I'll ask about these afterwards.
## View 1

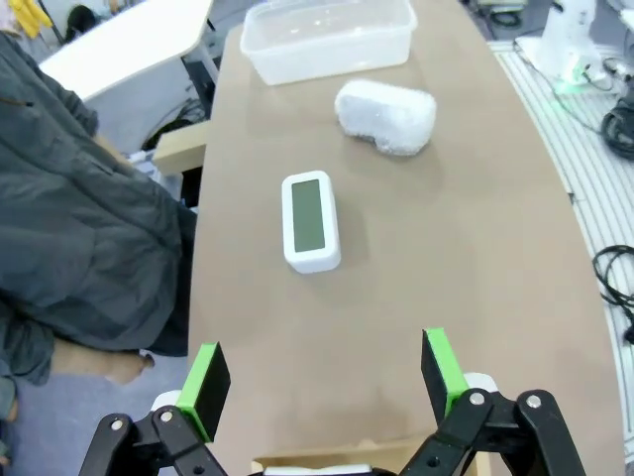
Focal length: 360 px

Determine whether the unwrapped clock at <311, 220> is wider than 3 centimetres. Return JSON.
{"estimate": true}
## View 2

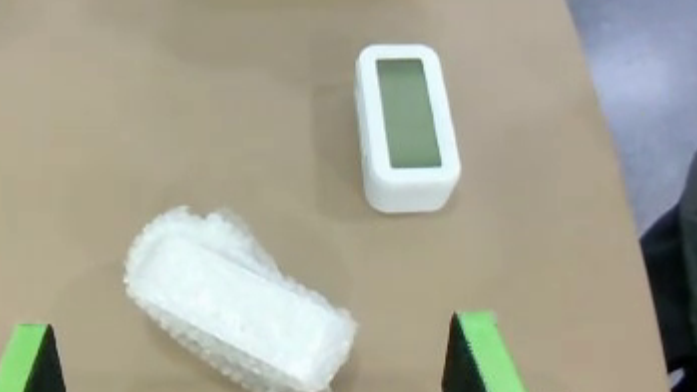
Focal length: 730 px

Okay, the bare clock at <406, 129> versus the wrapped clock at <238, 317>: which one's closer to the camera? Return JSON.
{"estimate": "wrapped clock"}
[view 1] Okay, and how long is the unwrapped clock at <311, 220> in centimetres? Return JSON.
{"estimate_cm": 14.1}
